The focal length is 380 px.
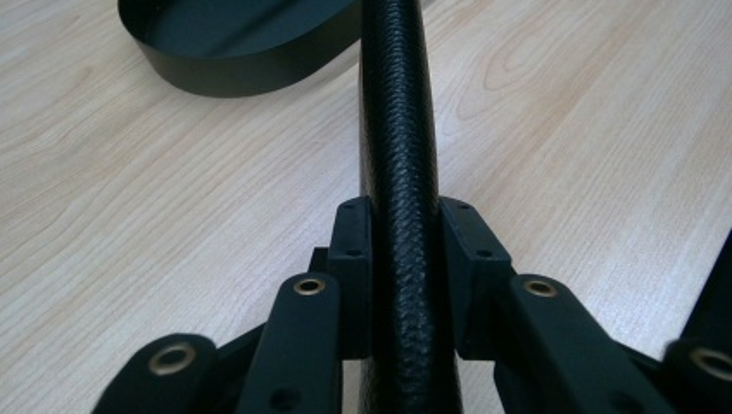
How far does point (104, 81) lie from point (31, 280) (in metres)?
0.14

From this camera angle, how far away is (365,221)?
0.09m

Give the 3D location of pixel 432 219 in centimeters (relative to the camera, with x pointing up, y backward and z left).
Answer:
(-0.3, -9.7, -1.7)

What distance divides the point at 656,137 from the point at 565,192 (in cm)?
6.7

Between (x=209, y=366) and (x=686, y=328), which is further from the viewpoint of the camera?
(x=686, y=328)

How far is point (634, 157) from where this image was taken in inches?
7.87

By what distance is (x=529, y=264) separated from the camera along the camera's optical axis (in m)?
0.17

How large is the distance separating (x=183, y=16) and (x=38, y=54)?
0.10m

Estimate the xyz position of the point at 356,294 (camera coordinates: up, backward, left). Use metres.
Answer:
(-0.018, -0.078, 0.002)

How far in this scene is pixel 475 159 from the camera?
0.672ft

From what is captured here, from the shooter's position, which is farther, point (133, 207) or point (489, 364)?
point (133, 207)

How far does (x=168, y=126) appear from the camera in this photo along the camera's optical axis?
22.7 cm

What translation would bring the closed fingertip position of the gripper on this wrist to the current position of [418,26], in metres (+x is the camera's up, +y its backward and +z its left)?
(0.077, -0.031, -0.011)

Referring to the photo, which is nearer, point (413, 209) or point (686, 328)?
point (413, 209)

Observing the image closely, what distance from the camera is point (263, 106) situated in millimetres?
231

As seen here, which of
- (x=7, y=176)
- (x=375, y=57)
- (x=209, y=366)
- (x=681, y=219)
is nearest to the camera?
(x=209, y=366)

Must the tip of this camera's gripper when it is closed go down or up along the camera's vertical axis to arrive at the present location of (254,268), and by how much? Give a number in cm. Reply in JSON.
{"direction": "down", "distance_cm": 2.2}

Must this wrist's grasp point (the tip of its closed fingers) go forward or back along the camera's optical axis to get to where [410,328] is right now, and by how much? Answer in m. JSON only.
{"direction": "back", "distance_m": 0.031}

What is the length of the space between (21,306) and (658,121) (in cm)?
34.4

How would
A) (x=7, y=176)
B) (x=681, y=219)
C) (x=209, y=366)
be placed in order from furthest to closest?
1. (x=7, y=176)
2. (x=681, y=219)
3. (x=209, y=366)

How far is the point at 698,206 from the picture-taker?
18.4 centimetres

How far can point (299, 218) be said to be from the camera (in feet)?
0.63

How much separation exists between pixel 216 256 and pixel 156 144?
8.7 centimetres

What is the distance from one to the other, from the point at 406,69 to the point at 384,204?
53mm

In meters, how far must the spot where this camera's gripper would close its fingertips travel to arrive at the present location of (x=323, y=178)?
0.10

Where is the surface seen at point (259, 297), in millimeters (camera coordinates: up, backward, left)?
(-42, -174, 50)

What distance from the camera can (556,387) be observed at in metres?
0.05
